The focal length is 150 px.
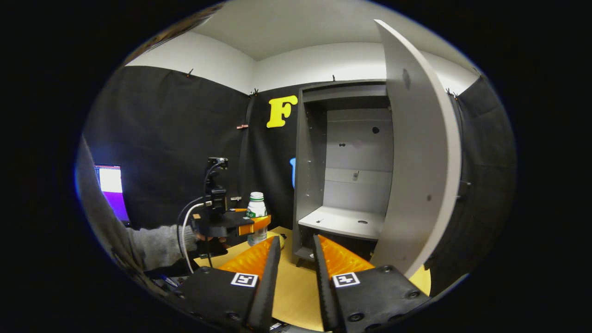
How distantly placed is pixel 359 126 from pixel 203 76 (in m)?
1.321

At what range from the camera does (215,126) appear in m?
0.998

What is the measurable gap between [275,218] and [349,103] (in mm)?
1064

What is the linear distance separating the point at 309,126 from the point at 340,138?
21.5cm

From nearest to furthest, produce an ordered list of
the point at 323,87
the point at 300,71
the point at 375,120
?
1. the point at 323,87
2. the point at 375,120
3. the point at 300,71

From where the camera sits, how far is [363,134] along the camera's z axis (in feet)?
2.207

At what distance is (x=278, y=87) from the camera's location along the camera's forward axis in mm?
1169

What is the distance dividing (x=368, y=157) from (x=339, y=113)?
0.314 meters

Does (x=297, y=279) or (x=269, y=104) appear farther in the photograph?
(x=269, y=104)

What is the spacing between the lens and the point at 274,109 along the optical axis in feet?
3.672

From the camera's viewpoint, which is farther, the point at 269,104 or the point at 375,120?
the point at 269,104

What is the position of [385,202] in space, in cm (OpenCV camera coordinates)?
(43.1, 17.7, 61.3)

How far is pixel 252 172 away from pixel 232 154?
241mm

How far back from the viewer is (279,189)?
1111 millimetres

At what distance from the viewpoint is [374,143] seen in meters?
0.645

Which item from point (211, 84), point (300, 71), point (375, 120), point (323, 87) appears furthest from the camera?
point (300, 71)

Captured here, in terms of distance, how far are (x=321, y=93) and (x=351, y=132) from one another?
294 millimetres

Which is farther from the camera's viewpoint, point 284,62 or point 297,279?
point 284,62

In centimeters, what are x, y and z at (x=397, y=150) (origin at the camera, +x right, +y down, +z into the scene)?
(28.0, -6.3, 34.3)

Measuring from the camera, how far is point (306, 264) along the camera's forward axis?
0.648 meters

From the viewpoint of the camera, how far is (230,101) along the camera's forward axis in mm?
1078

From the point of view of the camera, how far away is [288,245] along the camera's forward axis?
0.844 metres

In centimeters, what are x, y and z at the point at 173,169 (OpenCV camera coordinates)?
(-84.0, -0.8, 75.4)
